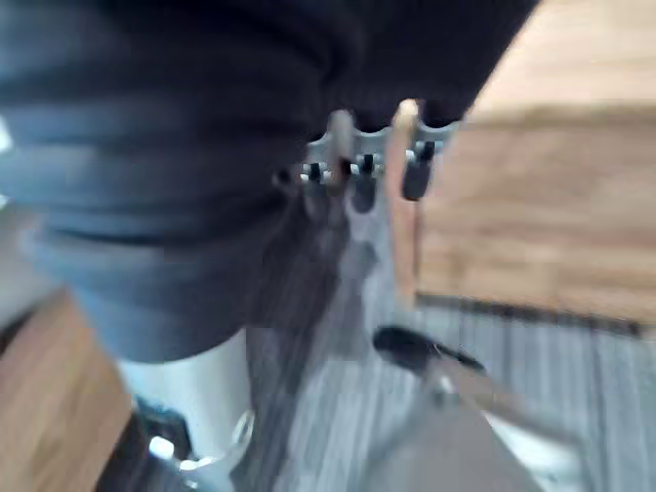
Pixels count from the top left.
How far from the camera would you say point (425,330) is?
0.651 m.
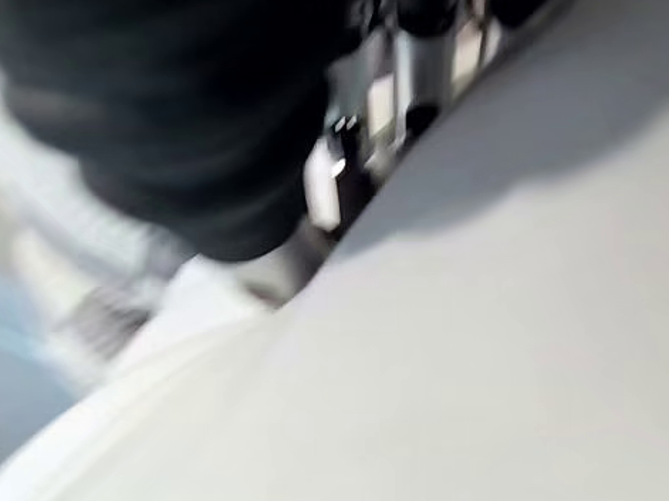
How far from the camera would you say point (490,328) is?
0.072 m.
